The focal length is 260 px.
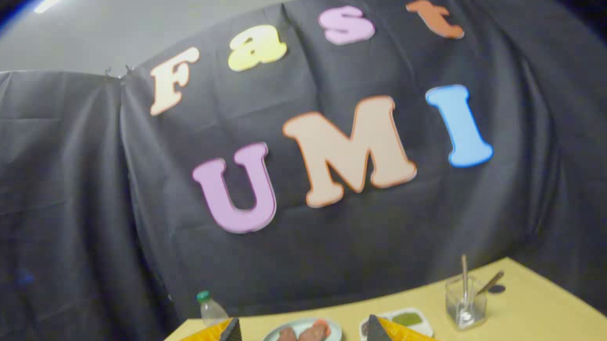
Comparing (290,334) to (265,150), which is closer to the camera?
(290,334)

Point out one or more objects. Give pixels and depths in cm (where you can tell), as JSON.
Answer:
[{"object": "clear glass", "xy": [466, 304]}, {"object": "white tray", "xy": [406, 318], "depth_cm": 46.5}, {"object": "small bottle", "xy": [210, 308], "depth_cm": 44.5}]

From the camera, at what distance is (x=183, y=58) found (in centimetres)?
95.1

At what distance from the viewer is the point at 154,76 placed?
97.2cm

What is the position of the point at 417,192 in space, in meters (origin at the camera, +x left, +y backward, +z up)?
(-0.361, -0.755, -0.068)

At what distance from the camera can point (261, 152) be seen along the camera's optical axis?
844mm

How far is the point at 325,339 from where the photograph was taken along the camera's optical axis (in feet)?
1.55

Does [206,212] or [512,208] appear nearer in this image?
[512,208]

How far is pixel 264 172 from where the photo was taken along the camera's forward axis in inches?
33.04

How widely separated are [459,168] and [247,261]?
810mm

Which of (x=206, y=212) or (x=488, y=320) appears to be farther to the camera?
(x=206, y=212)

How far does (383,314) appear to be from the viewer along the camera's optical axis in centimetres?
51.7

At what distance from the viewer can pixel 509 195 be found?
633 millimetres

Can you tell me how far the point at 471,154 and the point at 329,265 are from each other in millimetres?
647

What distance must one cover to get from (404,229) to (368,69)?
2.068 ft

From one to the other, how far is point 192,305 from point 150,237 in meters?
0.35

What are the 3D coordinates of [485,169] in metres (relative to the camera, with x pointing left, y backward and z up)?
(-0.595, -0.696, 0.040)

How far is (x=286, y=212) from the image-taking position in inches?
32.30
